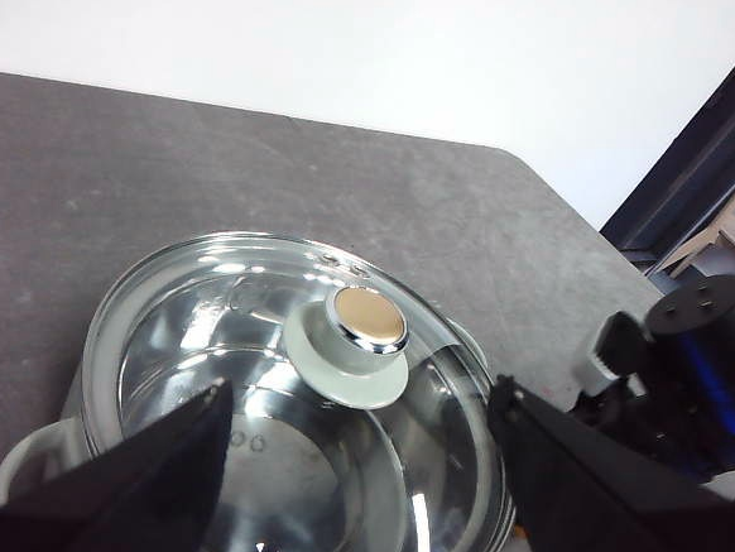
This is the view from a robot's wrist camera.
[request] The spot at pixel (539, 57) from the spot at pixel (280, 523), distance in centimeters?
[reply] 94.0
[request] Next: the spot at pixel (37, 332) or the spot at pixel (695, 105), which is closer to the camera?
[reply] spot at pixel (37, 332)
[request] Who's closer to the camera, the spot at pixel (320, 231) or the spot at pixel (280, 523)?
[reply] spot at pixel (280, 523)
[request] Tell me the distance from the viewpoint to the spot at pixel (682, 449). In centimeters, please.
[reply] 32.4
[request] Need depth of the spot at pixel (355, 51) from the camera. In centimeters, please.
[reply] 84.2
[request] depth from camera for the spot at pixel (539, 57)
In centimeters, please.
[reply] 103.8
